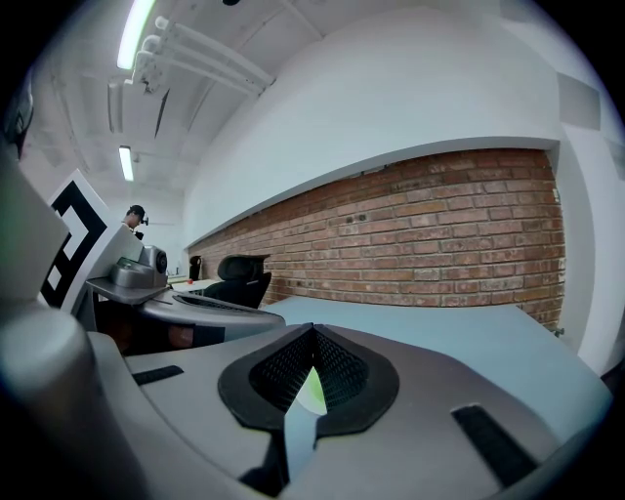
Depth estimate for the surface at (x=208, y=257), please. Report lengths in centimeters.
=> 208.9 cm.
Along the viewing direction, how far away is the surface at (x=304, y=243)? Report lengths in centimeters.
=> 91.9 cm.
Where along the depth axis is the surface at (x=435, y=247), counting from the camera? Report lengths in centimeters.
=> 51.6 cm.
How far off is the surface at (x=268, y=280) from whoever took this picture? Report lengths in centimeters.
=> 100.7 cm.
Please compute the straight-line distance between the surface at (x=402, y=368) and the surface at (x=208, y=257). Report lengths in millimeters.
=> 2680 mm.
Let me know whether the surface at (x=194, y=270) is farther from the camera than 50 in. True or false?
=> True.
